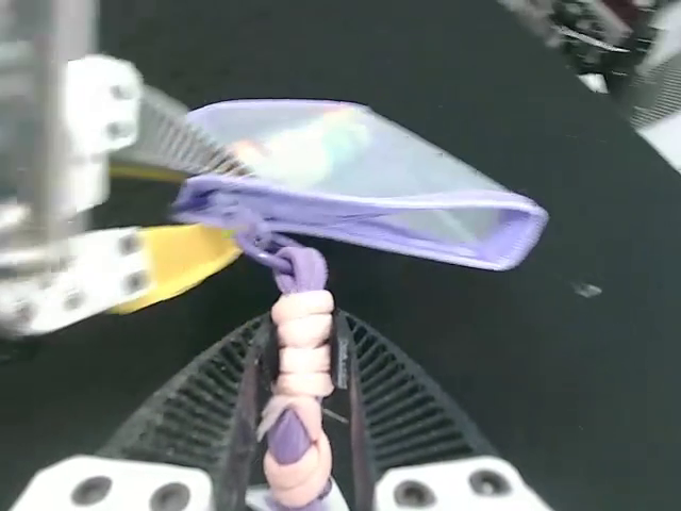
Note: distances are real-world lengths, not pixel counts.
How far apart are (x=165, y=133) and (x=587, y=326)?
1.136 feet

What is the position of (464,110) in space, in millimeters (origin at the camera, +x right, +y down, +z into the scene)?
(104, -110, 386)

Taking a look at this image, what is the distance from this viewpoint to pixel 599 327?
380mm

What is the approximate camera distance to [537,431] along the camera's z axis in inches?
13.66

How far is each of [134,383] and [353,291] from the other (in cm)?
14.7

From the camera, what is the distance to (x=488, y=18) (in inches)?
16.16

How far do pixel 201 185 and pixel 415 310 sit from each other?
20.9cm

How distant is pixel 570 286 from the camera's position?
0.38m

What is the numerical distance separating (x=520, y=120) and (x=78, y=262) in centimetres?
36.6

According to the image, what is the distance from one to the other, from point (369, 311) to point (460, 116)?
17.4 cm

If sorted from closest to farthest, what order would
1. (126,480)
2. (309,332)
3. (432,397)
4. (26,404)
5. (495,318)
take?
(126,480)
(432,397)
(309,332)
(26,404)
(495,318)

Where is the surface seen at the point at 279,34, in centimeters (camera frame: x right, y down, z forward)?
(-4.0, -15.6, 35.4)

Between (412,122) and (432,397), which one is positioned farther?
(412,122)

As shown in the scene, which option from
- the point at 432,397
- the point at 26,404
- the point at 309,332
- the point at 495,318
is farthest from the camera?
the point at 495,318

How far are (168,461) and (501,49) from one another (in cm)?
42.0

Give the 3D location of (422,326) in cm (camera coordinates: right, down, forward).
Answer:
(6.2, 5.4, 33.9)

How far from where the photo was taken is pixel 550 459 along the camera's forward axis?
0.34 metres

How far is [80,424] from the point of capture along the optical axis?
27.1 centimetres

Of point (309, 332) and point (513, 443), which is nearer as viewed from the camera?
point (309, 332)

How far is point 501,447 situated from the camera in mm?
337

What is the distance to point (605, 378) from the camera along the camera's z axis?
37.1 centimetres

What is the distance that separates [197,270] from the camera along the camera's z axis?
168 mm
